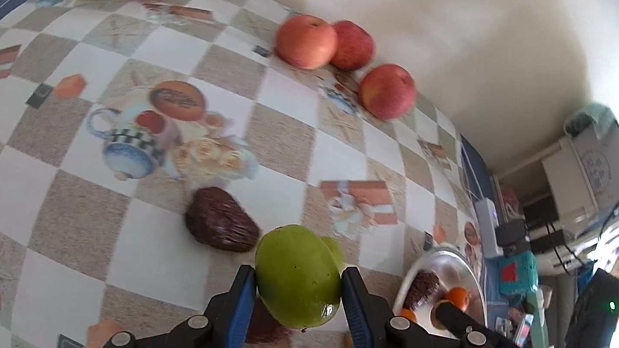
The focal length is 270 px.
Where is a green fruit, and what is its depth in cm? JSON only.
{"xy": [299, 279], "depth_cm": 10.3}
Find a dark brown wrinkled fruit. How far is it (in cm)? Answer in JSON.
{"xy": [215, 219], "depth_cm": 15.3}
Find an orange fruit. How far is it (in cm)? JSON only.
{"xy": [459, 297], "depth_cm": 26.6}
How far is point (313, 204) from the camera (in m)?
0.228
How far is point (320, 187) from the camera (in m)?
0.237
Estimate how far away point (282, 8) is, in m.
0.334
